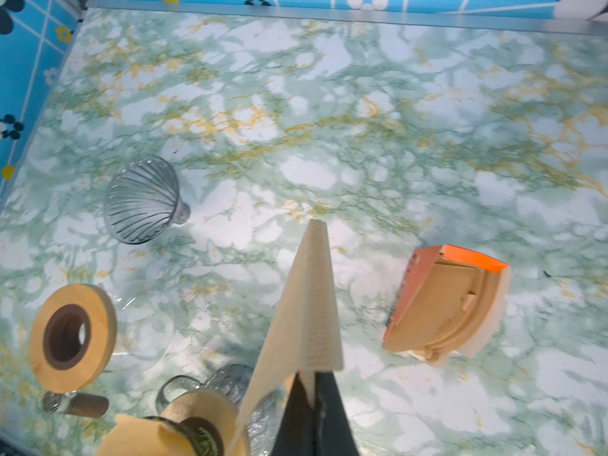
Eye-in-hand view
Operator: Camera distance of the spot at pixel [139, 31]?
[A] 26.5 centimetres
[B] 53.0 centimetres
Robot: B
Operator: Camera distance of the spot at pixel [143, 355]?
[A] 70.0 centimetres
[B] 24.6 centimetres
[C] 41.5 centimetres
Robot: C
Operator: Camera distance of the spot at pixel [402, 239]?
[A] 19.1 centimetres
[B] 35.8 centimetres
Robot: B
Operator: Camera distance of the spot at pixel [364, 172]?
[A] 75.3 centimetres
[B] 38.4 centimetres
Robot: B
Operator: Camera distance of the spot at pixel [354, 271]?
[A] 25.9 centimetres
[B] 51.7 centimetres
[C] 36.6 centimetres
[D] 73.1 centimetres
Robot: C
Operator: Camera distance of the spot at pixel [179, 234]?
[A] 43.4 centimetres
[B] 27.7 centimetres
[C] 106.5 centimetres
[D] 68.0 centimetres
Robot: A
